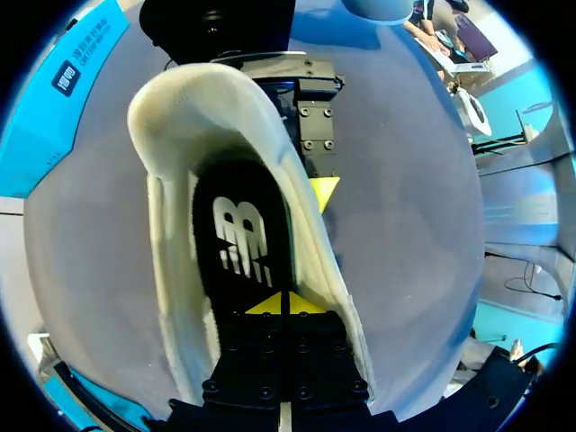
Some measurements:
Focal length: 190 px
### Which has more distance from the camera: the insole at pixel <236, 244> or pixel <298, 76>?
insole at pixel <236, 244>

